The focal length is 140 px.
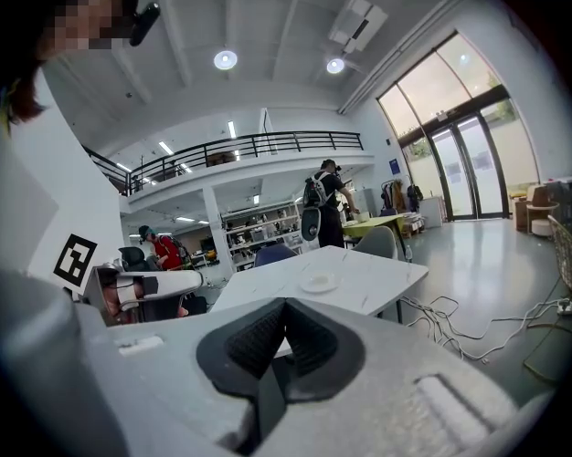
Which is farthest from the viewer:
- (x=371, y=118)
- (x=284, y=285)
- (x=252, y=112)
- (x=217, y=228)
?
(x=252, y=112)

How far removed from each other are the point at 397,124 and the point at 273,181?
421.8cm

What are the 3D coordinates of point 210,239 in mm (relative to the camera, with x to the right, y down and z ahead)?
(-3440, 496, 5844)

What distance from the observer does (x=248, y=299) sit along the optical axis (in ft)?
1.442

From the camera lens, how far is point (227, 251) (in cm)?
296.4

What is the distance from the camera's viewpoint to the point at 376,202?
434.8 centimetres

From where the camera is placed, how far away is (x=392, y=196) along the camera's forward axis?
331.0 cm

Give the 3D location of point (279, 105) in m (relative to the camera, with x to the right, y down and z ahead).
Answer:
(-0.229, -4.001, 3.606)

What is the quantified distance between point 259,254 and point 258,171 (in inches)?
103.49

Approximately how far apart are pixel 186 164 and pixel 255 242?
287.6 cm

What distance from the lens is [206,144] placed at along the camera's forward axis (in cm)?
301.0

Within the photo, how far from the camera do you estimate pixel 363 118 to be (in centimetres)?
370.0

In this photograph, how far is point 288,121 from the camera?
3.766m

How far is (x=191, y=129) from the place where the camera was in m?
3.994

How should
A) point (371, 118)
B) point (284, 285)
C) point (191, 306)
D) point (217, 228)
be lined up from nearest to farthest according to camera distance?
1. point (284, 285)
2. point (191, 306)
3. point (217, 228)
4. point (371, 118)

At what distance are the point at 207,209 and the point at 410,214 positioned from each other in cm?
487.9

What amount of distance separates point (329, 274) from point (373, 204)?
505.6 centimetres

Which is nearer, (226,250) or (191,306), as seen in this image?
(191,306)

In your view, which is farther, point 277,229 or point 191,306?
point 277,229

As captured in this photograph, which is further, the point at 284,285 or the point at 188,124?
the point at 188,124

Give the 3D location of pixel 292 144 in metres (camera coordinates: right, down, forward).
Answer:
(0.197, -2.464, 3.682)

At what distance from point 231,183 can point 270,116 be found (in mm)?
2634

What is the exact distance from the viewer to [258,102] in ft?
11.314
